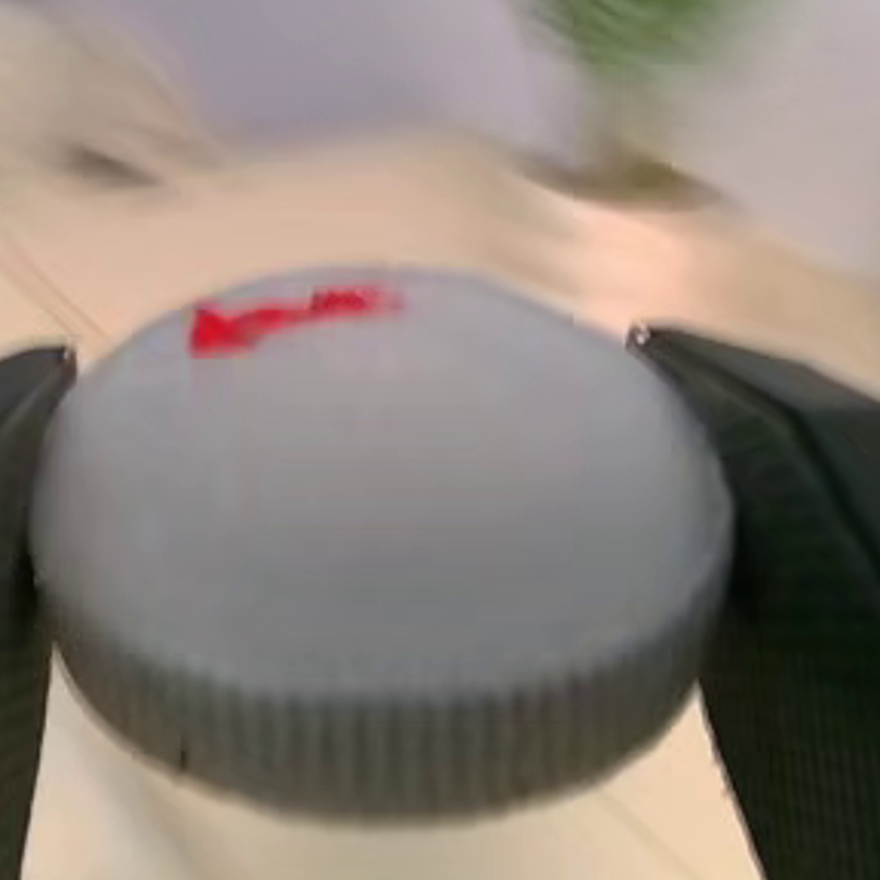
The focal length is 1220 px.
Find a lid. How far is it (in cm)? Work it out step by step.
Location: (378, 528)
Edges: (32, 545), (731, 545)
Size in the image = 731 - 32 = 699 px
True size ≈ 4.5 cm
Distance = focal length * true size / size in the image = 1220 * 4.5 / 699 = 7.9 cm
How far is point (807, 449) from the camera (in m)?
0.073
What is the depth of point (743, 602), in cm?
7.7
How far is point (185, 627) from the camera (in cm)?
7.1
